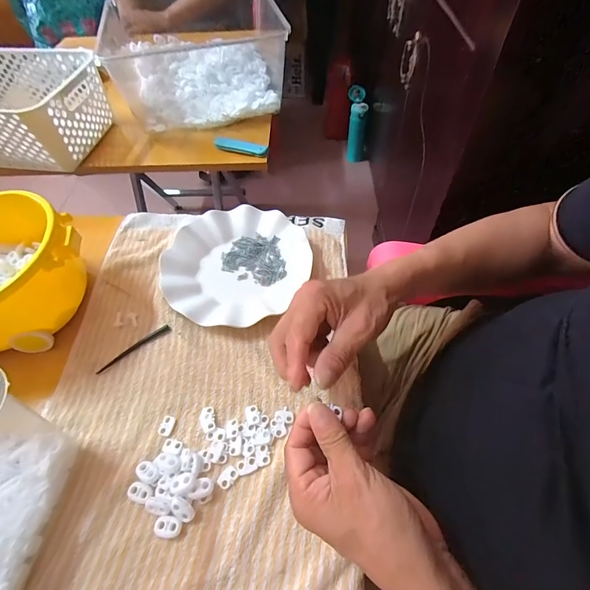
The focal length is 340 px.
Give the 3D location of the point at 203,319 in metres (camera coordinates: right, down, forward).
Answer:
(-0.101, 0.027, 0.378)

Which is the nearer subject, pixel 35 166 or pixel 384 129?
pixel 35 166

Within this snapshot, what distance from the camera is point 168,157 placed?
65.4 centimetres

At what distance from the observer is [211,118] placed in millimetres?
628

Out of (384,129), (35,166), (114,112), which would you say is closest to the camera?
(35,166)

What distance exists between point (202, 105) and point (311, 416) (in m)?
0.632

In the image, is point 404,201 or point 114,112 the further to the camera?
point 404,201

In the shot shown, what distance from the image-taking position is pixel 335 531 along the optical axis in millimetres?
222

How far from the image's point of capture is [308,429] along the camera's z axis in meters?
0.270

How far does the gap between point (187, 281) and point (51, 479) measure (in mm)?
230

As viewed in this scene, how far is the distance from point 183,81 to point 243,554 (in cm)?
79.0

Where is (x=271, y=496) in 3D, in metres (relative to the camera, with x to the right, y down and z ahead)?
(-0.020, 0.174, 0.294)

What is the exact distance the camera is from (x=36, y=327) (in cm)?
36.0

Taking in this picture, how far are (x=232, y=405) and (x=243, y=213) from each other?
10.13 inches

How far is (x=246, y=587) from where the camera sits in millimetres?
264

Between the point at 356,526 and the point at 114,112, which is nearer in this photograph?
the point at 356,526

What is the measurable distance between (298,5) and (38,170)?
1.196 m

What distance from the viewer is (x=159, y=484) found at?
11.74 inches

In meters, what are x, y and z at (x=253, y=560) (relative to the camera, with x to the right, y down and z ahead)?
(-0.033, 0.212, 0.272)

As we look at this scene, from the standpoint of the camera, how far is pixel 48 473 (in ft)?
0.904

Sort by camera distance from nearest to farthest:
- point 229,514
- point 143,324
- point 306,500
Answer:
point 306,500
point 229,514
point 143,324

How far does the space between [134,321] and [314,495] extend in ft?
0.931

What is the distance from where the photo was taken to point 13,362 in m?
0.371
